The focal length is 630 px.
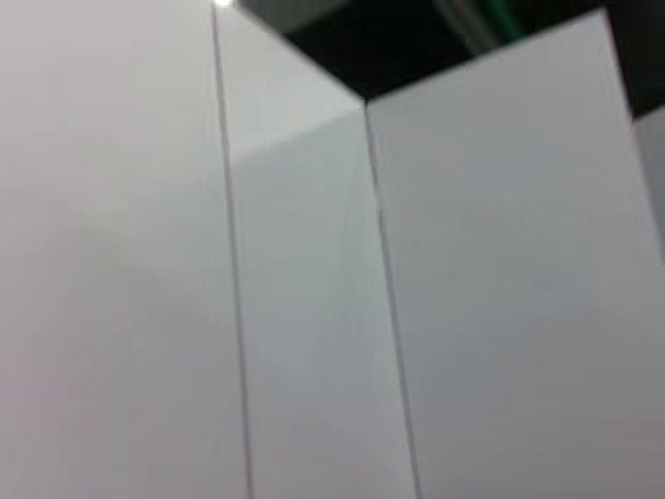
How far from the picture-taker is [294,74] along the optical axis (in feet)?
2.703

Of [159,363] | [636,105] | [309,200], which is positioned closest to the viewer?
[159,363]

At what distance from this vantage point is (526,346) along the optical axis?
2.831 ft

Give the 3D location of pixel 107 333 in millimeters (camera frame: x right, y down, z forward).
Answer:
(-162, 60, 472)

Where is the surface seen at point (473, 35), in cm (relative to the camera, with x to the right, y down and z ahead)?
(72.9, -107.0, 315.2)

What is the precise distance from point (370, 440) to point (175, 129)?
458 millimetres

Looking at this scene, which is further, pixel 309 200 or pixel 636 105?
pixel 636 105

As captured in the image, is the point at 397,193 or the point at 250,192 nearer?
the point at 250,192

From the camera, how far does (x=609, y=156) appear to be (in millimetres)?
861

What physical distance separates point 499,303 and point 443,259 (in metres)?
0.102

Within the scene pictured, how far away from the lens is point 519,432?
0.849m

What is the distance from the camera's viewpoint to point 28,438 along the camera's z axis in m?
0.399

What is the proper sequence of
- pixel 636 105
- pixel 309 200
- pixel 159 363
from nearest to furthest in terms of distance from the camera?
pixel 159 363, pixel 309 200, pixel 636 105

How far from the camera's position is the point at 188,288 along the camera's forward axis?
0.560 m

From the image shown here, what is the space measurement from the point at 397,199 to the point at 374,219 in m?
0.052

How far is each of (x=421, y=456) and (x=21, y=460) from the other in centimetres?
62.0

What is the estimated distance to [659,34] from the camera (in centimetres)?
383.7

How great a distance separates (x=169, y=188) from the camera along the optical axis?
56.6 cm

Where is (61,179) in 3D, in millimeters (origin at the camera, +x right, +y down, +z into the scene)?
(-192, -53, 464)

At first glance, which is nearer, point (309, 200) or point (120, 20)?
point (120, 20)

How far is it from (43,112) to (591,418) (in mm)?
719

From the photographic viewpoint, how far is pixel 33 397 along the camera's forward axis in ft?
1.339

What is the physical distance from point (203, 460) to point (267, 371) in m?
0.127
